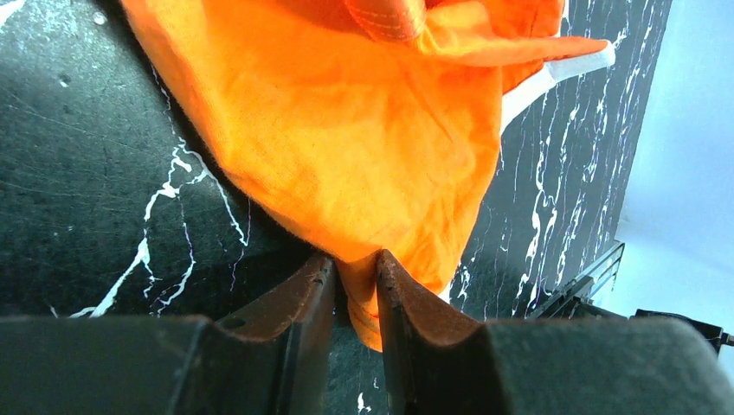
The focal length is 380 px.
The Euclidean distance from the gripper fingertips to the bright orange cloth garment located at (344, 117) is 0.054 m.
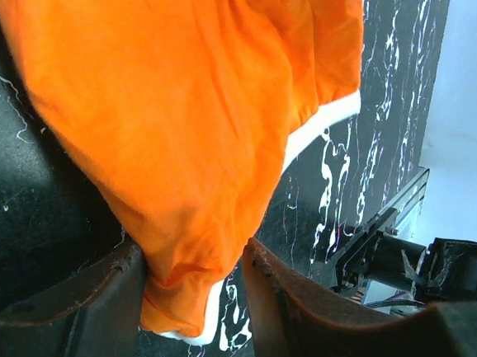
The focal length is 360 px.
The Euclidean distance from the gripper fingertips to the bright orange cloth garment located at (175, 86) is 0.063 m.
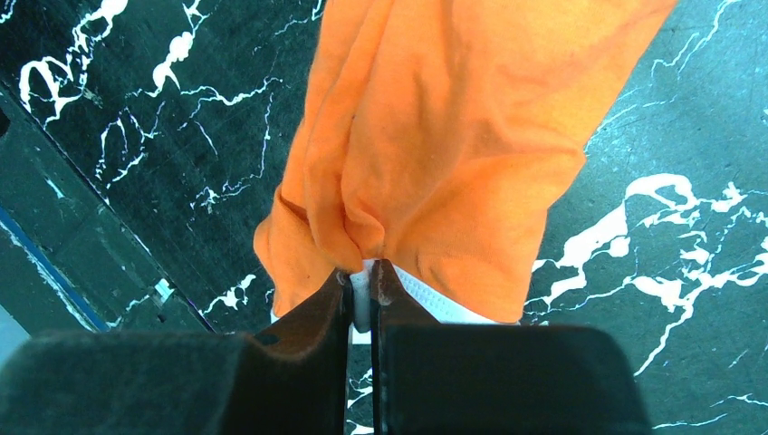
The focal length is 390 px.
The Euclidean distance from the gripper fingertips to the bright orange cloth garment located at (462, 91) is 0.072 m.
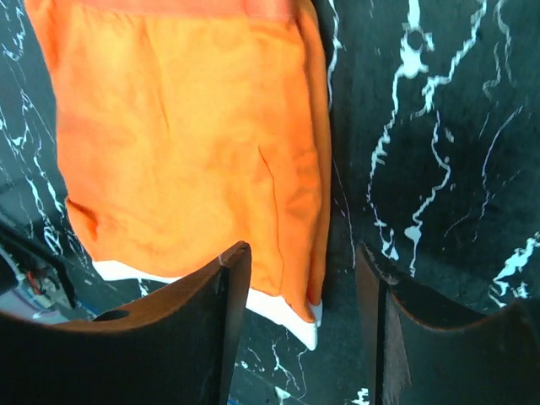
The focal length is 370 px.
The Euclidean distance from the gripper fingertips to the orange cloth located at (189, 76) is 0.092 m.
